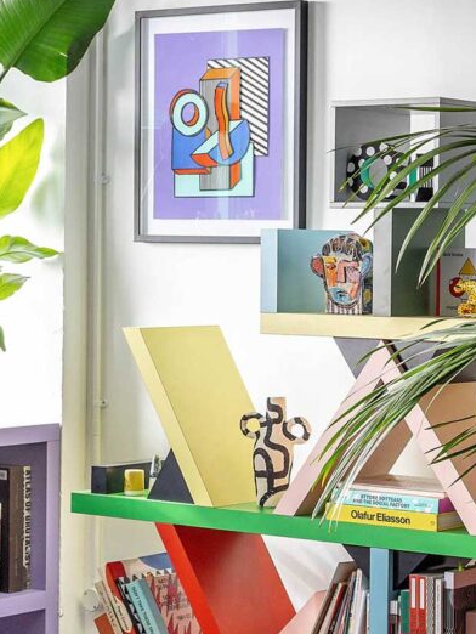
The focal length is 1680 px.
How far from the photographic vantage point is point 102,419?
4638 millimetres

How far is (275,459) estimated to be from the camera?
148 inches

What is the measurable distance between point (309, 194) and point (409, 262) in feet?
2.53

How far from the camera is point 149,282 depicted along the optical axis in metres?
4.52

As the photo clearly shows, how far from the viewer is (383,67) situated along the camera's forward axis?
13.3 ft

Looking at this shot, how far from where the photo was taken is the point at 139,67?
4.50 meters

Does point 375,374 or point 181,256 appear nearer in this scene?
point 375,374

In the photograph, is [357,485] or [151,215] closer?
[357,485]

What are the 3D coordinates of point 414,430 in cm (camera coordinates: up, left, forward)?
(-24, -37, 349)

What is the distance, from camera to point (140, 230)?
4.51m

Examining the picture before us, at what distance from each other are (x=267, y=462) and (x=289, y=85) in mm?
994

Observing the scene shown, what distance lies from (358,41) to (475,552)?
1.37 metres

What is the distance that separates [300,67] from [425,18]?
353mm

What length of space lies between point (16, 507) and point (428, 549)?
1431 millimetres

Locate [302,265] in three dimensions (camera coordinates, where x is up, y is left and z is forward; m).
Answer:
(0.11, -0.14, 3.63)

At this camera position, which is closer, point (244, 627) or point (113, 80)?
point (244, 627)

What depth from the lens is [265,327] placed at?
3647 millimetres

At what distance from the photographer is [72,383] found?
4596mm

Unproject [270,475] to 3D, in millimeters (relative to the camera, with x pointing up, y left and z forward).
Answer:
(-354, -72, 3754)

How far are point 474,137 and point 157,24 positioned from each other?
203 centimetres

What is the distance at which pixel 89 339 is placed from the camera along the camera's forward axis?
464cm
